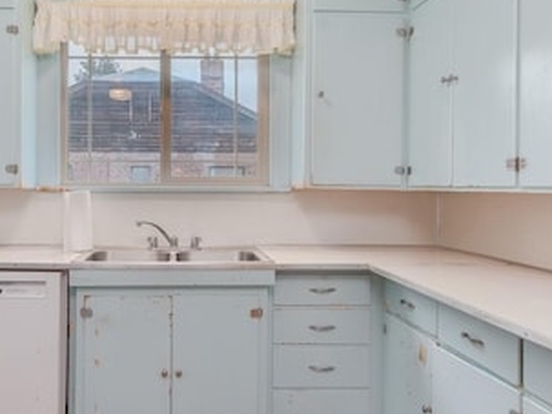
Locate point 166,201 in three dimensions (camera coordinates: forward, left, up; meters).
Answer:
(2.91, 0.65, 0.03)

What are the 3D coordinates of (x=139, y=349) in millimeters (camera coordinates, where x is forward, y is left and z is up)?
(2247, 625, -639)

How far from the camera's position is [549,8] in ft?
5.90

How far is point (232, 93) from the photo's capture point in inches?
119

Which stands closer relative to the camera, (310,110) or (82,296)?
(82,296)

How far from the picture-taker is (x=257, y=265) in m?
2.36

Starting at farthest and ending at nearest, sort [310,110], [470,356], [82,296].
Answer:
[310,110] > [82,296] > [470,356]

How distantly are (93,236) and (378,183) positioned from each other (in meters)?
1.58

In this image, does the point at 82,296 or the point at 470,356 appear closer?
the point at 470,356

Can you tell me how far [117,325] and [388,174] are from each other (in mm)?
1558

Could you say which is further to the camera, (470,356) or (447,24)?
(447,24)

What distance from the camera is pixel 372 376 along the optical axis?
251 cm

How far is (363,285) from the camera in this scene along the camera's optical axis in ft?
8.20

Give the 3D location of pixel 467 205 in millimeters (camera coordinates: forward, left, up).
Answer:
(2949, -973, 15)

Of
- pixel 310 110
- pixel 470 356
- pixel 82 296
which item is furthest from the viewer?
pixel 310 110

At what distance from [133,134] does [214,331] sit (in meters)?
1.26

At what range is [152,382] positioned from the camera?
2.26m

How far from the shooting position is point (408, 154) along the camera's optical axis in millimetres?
2768

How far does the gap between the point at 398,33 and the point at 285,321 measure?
1558 mm

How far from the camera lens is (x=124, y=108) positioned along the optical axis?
2.88 meters

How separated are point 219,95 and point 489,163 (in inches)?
59.4

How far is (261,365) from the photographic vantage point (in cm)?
236

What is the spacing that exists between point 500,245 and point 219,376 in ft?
4.83
